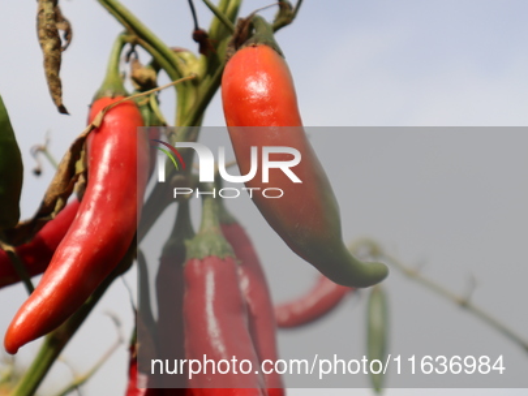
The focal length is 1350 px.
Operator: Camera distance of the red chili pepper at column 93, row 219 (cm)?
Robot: 46.5 centimeters
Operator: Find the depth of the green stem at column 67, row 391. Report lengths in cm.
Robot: 58.0 centimeters
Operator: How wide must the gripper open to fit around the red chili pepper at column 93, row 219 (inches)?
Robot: 0.8 inches
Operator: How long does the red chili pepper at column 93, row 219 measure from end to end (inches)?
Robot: 4.4 inches
